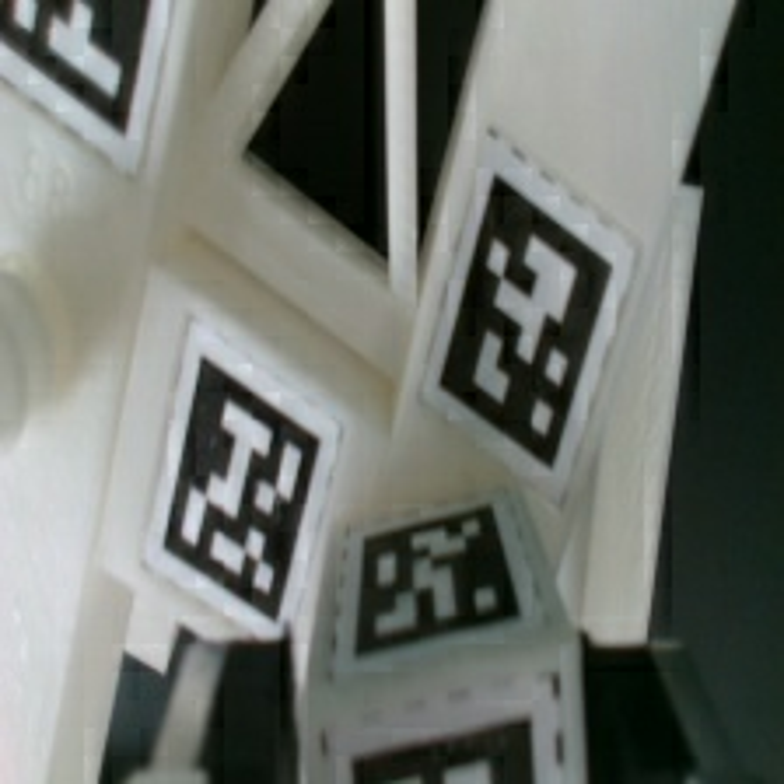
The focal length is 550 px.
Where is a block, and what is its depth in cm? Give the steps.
Position in the image: (449, 652)
Edge pixels: (320, 637), (575, 637)
Span in the image = 575 − 320 = 255 px
True span ≈ 2.9 cm
Distance from the camera = focal length × true span ÷ span in the image = 550 × 2.9 ÷ 255 = 6.3 cm
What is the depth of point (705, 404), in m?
0.19
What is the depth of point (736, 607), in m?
0.20
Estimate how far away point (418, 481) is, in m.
0.09
